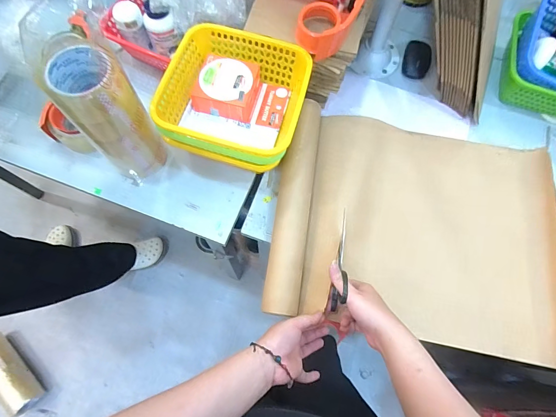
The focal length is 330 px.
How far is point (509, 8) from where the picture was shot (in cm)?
82.6

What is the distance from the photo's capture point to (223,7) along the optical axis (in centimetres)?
60.7

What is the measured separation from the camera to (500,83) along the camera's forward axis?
76.5 centimetres

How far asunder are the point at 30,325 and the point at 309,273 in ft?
4.047

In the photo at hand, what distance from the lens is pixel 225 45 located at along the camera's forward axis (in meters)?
0.589

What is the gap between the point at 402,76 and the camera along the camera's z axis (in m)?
0.742

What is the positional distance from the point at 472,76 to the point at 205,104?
1.629 ft

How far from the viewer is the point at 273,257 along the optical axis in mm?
555

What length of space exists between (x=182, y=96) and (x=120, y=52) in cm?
27.4

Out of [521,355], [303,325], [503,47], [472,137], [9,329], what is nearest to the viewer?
[303,325]

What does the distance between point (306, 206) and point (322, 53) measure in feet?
0.874

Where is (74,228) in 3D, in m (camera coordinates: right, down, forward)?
(-0.834, 0.083, 1.339)

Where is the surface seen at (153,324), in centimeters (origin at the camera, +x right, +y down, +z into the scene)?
(-48.8, 45.3, 127.7)

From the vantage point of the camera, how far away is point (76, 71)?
47.0 centimetres

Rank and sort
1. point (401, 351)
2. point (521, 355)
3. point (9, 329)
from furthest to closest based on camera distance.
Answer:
point (9, 329) → point (521, 355) → point (401, 351)

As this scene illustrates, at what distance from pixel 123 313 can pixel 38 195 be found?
2.083 feet

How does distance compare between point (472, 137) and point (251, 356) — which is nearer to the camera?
point (251, 356)

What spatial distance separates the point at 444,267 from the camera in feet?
2.021

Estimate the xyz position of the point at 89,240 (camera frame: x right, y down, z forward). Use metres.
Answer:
(-0.793, 0.136, 1.371)

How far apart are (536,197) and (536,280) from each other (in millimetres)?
166

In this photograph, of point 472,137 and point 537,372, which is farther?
point 537,372

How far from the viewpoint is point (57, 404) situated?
116.9 centimetres

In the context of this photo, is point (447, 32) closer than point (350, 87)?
Yes
